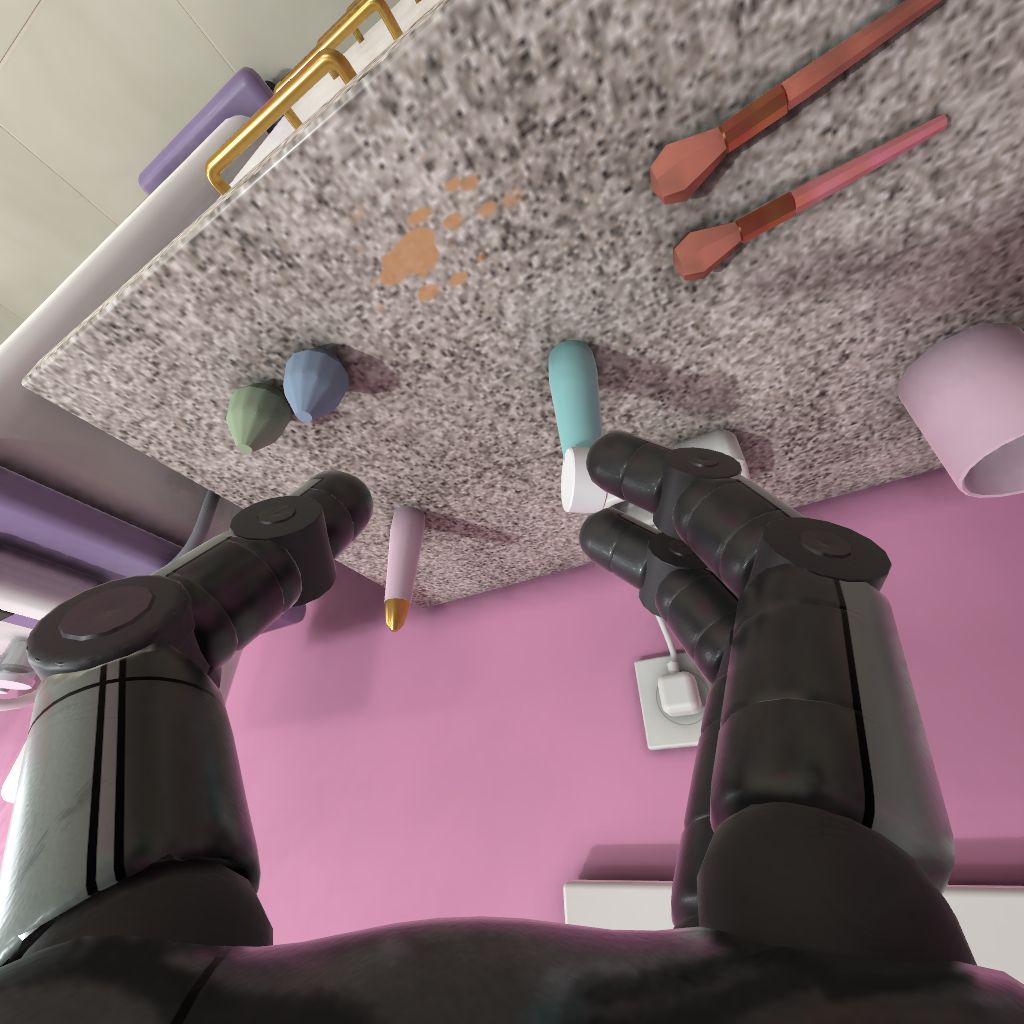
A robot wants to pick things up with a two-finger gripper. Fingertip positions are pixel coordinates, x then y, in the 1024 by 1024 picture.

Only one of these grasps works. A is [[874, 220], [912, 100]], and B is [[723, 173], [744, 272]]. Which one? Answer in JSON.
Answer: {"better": "B", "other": "off_balance"}

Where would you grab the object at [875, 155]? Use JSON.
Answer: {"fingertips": [[791, 226], [792, 160]]}

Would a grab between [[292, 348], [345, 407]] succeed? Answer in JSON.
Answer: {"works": true}

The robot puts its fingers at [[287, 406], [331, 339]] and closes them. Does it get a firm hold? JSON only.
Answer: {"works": true}

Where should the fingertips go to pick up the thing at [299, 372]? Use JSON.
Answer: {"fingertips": [[258, 354], [367, 406]]}

